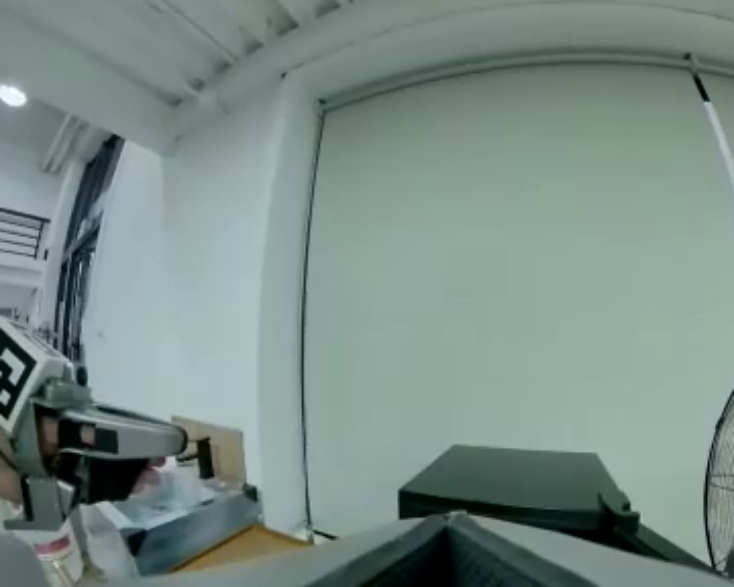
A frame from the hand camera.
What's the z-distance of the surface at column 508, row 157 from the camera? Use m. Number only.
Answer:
1.118
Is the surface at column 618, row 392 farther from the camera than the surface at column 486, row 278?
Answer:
no
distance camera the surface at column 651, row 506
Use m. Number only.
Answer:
0.557
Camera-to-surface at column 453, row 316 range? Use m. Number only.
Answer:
1.071
